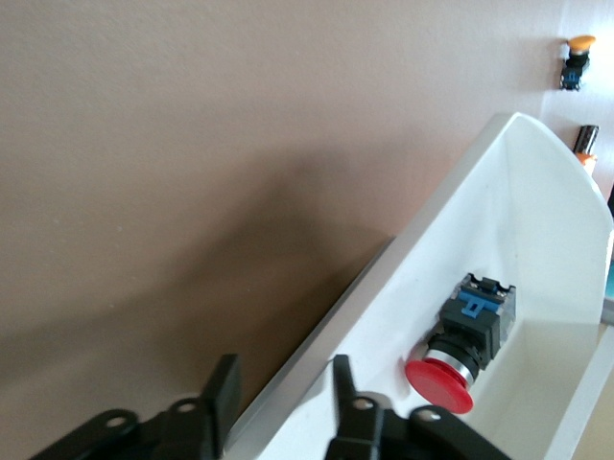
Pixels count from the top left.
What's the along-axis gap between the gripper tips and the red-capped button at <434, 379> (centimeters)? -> 4
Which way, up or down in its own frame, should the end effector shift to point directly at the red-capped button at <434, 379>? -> down
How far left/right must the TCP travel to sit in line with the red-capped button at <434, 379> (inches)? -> right: 3
